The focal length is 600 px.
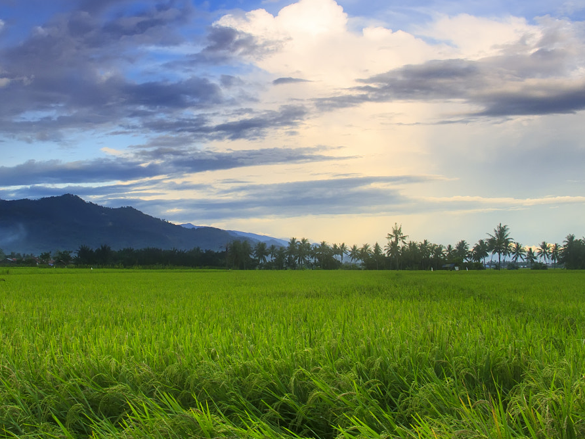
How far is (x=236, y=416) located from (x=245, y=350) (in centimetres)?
130

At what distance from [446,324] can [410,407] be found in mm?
3418

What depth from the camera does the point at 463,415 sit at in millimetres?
4027

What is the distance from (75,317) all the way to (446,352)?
6.89 m

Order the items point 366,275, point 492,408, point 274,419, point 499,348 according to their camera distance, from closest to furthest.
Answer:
point 492,408 → point 274,419 → point 499,348 → point 366,275

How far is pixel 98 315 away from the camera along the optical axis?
34.6 feet

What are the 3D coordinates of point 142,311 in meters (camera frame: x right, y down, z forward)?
(-2.88, 1.73, 11.29)

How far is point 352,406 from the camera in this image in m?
4.42

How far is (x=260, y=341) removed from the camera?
6391 millimetres

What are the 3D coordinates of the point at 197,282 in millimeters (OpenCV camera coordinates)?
(-5240, 3361, 32388)

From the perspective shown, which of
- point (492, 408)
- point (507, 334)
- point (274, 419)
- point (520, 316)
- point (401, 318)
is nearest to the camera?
point (492, 408)

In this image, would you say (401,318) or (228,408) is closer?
(228,408)

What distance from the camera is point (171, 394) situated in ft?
16.7

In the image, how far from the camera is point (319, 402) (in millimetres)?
4657

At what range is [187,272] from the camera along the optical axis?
6433 cm

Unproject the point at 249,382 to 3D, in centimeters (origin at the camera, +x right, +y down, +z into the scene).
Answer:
(-37, 131, 500)

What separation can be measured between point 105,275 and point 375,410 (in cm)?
4699

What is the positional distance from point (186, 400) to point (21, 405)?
1.27m

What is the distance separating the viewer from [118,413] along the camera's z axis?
15.6 ft

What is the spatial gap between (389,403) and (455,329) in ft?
8.95

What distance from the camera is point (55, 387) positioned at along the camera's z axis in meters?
4.99

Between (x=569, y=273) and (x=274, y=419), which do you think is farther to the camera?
(x=569, y=273)

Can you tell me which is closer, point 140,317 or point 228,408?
point 228,408
